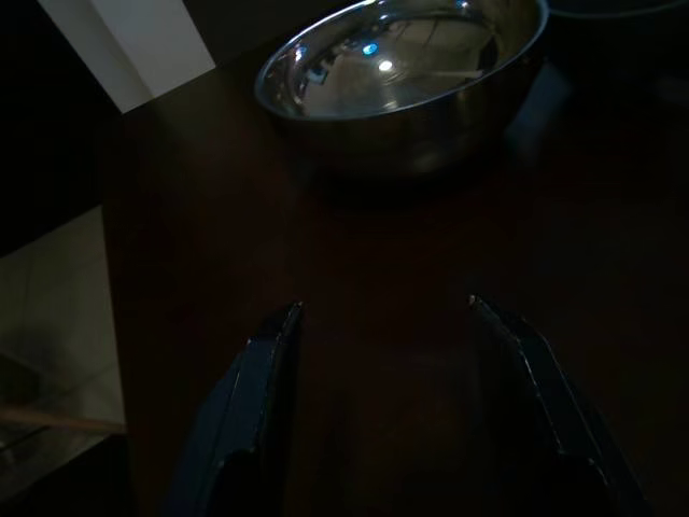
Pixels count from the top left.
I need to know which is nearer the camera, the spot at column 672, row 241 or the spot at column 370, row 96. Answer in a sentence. Between the spot at column 672, row 241 and the spot at column 370, row 96, the lens is nearest to the spot at column 672, row 241.
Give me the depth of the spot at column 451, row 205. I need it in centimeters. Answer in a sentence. The camera is separated from the spot at column 451, row 205 by 24 cm.
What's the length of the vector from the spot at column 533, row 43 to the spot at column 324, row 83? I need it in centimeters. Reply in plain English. Straight-line distance, the spot at column 533, row 43 to the spot at column 324, row 83: 15 cm.
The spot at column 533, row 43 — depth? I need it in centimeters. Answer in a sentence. The camera sees the spot at column 533, row 43 at a depth of 21 cm.
